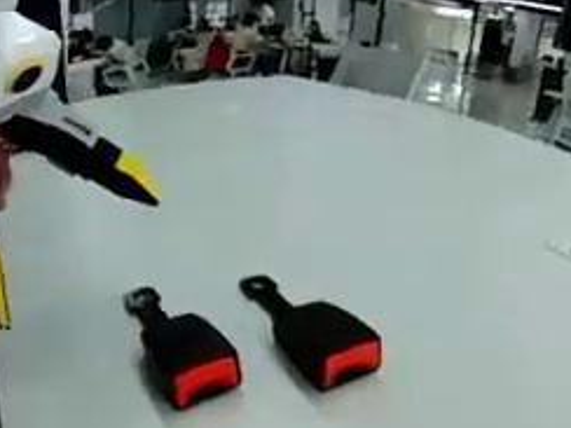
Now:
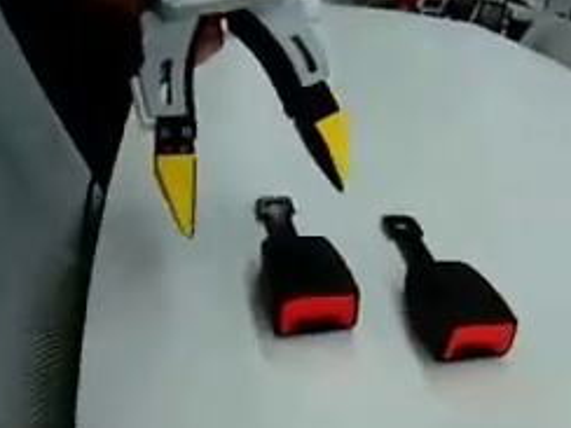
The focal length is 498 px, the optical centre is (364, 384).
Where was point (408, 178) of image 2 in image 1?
[253, 240]
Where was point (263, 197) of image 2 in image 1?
[128, 293]
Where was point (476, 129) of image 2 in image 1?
[305, 178]
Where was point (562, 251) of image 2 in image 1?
[408, 265]
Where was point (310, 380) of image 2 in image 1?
out of view
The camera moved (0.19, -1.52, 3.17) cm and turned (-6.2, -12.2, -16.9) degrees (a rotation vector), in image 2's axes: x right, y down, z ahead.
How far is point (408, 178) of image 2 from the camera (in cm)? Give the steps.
Match in image 1: (253, 240)
Lens distortion: too large to triangulate
Depth ≈ 45.2 cm
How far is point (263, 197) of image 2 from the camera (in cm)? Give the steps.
Match in image 1: (128, 293)
Lens distortion: too large to triangulate
Depth ≈ 38.1 cm
